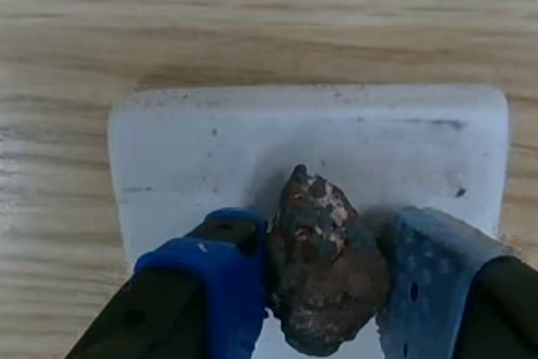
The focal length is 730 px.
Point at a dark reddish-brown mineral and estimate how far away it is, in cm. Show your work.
Pixel: (326, 265)
Edge pixels: (269, 280), (373, 232)
Size in pixels = √((373 − 269)² + (280 − 232)²) = 115 px
Actual size ≈ 2.0 cm
Depth = focal length × actual size ÷ size in pixels = 730 × 2.0 ÷ 115 = 12.7 cm
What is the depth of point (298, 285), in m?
0.126
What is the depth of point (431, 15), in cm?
10.9
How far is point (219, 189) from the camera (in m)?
0.113
